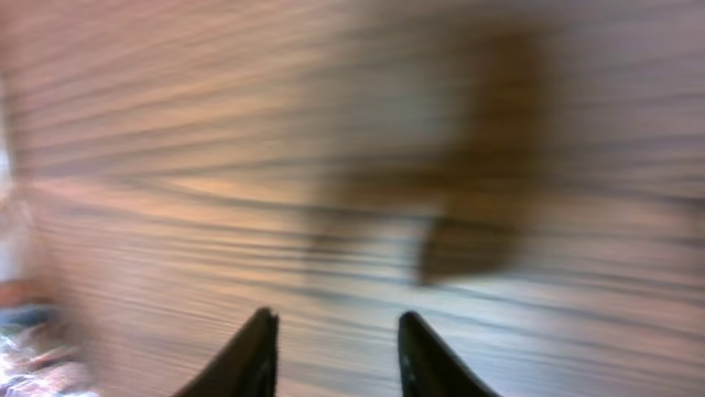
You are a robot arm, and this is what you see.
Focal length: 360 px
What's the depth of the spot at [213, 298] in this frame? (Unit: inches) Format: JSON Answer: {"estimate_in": 5.6}
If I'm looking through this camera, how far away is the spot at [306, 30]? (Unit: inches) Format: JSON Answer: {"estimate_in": 3.7}
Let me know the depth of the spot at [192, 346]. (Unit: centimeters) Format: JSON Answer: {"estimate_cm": 16.0}
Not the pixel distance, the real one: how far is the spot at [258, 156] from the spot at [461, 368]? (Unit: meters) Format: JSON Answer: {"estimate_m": 0.082}
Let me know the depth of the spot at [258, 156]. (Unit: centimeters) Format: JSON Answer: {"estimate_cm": 11.2}
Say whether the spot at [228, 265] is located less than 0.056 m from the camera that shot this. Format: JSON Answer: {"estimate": false}
